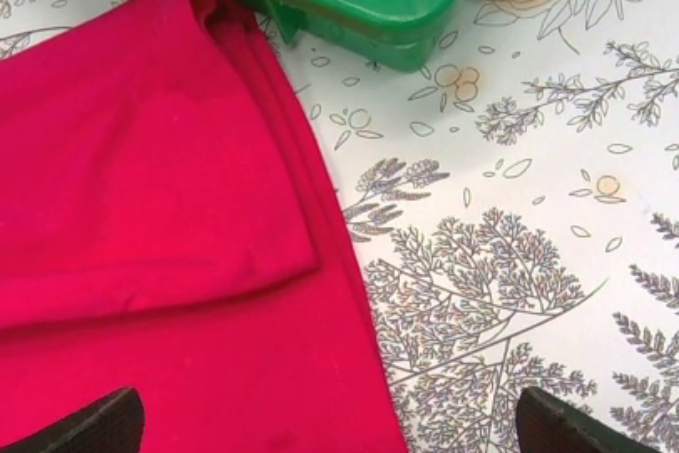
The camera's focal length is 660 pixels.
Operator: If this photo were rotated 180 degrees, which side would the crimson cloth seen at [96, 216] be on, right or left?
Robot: right
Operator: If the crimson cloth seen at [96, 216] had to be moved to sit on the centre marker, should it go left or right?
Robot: right
